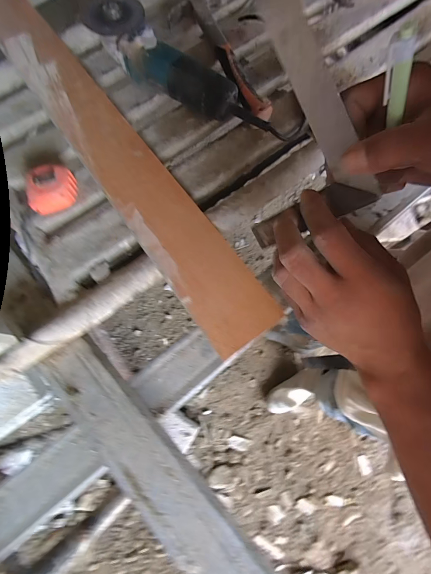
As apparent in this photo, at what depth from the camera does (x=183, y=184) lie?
44.8cm

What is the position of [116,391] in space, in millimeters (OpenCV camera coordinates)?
(-134, 142, 387)

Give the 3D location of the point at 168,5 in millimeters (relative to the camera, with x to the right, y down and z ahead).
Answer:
(-100, -599, 604)

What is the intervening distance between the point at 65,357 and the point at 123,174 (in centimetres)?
28.8

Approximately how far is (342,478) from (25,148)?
4.935 ft

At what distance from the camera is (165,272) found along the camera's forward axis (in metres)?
0.386

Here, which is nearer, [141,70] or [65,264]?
[65,264]

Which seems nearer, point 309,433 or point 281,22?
point 281,22

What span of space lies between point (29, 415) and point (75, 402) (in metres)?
1.009

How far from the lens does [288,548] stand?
1118 millimetres

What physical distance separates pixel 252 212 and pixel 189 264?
0.135 meters

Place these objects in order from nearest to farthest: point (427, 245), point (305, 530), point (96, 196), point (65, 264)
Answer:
point (427, 245) → point (65, 264) → point (96, 196) → point (305, 530)

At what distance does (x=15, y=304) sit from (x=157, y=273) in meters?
0.228

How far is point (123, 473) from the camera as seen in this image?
35.6 centimetres

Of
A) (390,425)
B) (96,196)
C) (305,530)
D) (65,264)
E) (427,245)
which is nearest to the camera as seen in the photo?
(390,425)

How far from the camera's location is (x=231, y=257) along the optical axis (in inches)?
15.54

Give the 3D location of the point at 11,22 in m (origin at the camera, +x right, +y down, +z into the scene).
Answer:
(-0.388, -0.502, 0.539)

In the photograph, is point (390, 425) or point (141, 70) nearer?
point (390, 425)

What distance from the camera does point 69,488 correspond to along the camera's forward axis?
0.385 m

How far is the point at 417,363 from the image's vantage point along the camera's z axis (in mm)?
219

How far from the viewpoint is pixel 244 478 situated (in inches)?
45.43

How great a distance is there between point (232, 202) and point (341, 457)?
4.039ft

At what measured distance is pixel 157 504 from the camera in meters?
0.345
